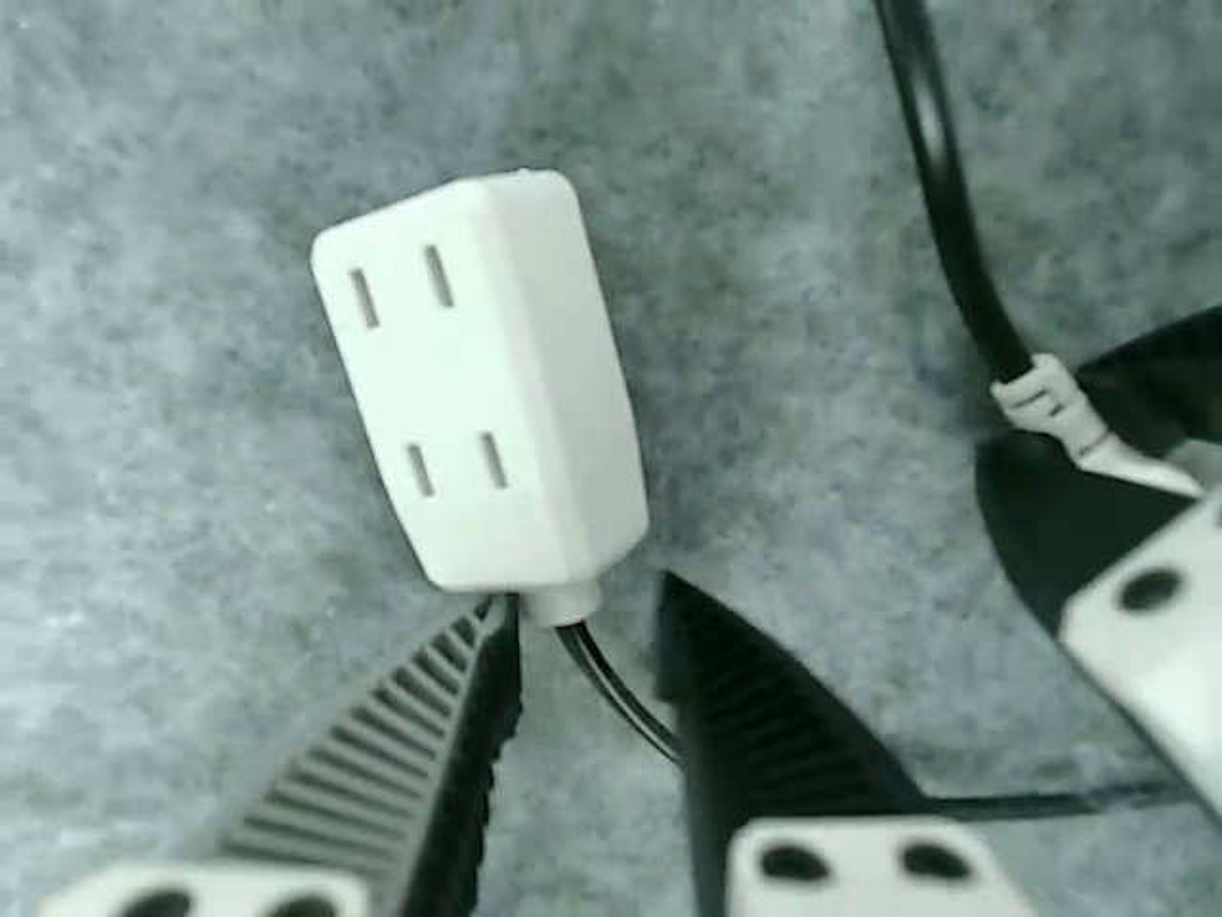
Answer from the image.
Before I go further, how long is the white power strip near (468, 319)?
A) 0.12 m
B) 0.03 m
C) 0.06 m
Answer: C) 0.06 m
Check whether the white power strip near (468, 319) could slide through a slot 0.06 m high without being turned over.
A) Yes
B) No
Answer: A) Yes
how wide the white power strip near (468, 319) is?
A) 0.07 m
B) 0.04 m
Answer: B) 0.04 m
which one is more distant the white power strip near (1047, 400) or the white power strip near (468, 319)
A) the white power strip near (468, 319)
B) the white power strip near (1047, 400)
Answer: B) the white power strip near (1047, 400)
